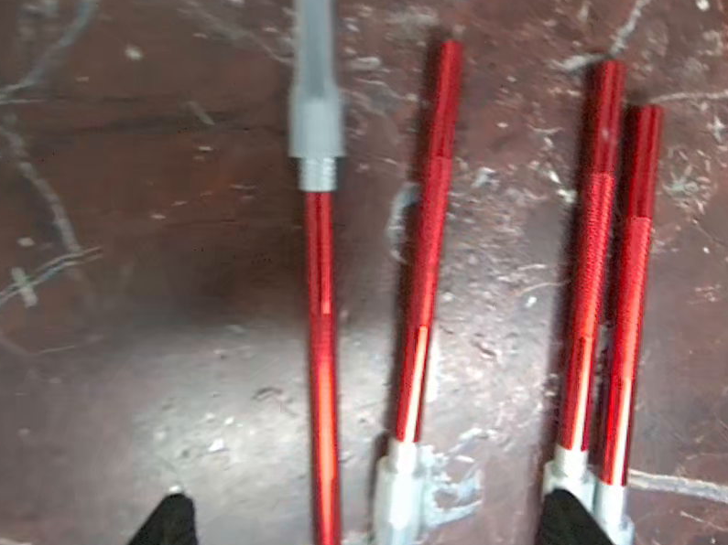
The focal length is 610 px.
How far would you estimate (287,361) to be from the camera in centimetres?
16.2

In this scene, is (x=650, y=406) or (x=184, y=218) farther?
(x=650, y=406)

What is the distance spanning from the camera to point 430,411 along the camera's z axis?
0.561ft

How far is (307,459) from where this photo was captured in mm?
169

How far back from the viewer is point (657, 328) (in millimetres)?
175

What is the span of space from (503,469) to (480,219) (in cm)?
6.5

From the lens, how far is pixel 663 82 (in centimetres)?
15.9

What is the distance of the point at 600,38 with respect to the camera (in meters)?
0.153

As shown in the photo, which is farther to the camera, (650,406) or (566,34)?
(650,406)

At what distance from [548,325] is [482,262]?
25mm

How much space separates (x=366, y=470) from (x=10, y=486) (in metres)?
0.088

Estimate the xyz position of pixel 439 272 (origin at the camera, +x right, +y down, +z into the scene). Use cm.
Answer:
(2.0, -0.1, 16.2)

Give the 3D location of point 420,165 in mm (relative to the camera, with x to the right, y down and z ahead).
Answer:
(15, -26, 155)

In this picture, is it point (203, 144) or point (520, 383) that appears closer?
point (203, 144)

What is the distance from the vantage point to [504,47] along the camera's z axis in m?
0.151

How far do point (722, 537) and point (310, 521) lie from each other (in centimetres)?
12.1

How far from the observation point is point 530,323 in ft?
0.555

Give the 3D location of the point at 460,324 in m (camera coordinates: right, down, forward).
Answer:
(0.025, 0.012, 0.167)

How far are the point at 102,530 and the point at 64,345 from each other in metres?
0.046

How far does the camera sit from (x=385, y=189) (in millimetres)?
155

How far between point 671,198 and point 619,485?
0.238ft
